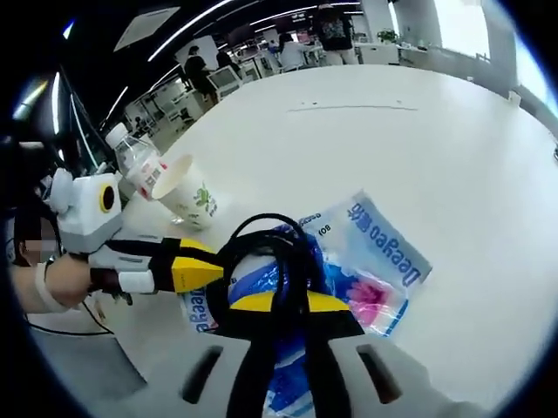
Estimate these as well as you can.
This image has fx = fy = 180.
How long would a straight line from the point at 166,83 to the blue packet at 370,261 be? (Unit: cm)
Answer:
568.7 cm.
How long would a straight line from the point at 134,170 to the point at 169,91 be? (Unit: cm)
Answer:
535.6 cm.
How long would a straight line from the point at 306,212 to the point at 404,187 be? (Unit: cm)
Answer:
11.6 cm.
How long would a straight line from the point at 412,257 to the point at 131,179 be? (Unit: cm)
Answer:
31.0 cm.
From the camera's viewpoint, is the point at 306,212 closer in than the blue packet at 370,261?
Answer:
No.
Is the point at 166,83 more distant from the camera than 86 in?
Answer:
Yes.
